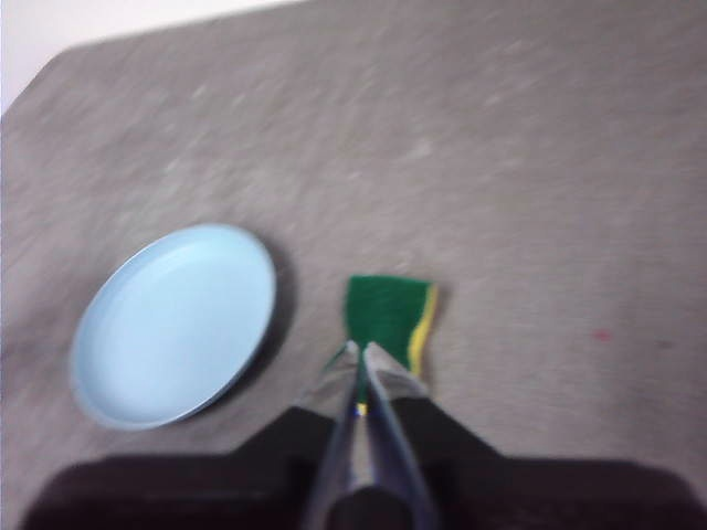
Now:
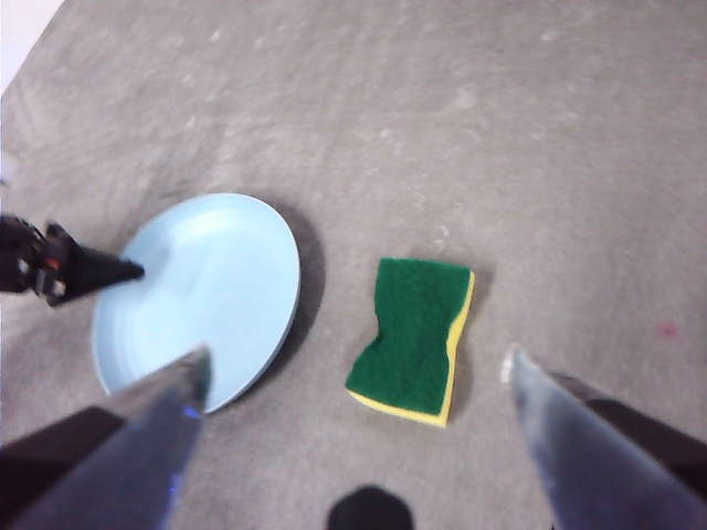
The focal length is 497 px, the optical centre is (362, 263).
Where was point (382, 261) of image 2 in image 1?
[351, 279]
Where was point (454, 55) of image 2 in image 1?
[414, 113]
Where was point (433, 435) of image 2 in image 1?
hidden
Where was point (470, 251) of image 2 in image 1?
[430, 272]
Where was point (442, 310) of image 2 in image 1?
[406, 319]
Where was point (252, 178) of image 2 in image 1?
[229, 213]
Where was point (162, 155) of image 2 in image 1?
[142, 194]
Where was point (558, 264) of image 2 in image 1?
[506, 282]
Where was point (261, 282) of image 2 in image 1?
[236, 304]
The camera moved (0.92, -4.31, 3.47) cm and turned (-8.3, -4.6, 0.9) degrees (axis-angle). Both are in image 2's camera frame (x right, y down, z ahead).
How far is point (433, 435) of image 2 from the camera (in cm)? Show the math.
In image 1: hidden, so can't triangulate
Depth by eye ≈ 32.5 cm
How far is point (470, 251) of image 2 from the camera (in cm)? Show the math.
In image 1: (430, 272)
Lens distortion: small
Corrected for the turn = (430, 272) rotated by (8.3, 4.6, -0.9) degrees = (472, 198)
Disparity in y = 198 - 251 = -53 px
Pixels from centre = 198 - 263 = -65 px
Depth = (focal length * move down - pixels from centre * move ahead) / disparity = (497 * (-4.31) - (-65) * 3.47) / (-53) = (-2142.07 - (-225.55)) / (-53) = -1916.52 / (-53) = 36.2 cm
